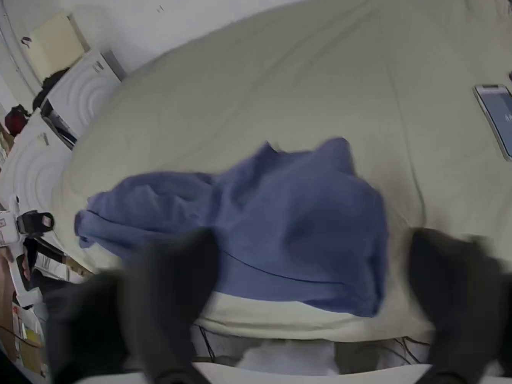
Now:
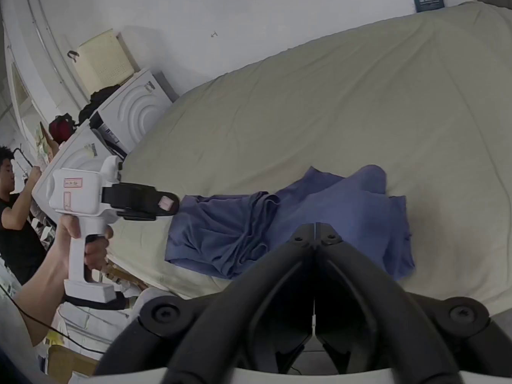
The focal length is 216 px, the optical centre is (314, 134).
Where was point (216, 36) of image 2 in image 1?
[161, 10]
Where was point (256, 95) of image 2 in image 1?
[192, 73]
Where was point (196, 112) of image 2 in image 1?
[137, 92]
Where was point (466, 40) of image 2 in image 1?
[413, 16]
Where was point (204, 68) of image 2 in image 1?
[150, 44]
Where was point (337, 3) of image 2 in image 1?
out of view
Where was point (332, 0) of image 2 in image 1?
out of view
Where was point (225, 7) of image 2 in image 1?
out of view
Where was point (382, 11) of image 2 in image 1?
out of view
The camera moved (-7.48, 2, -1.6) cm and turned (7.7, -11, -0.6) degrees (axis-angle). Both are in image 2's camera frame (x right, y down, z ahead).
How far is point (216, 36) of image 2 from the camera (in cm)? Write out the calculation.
Match in image 1: (161, 10)
Lens distortion: too large to triangulate
Depth ≈ 123.1 cm
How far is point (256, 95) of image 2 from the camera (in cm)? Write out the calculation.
Match in image 1: (192, 73)
Lens distortion: too large to triangulate
Depth ≈ 75.6 cm
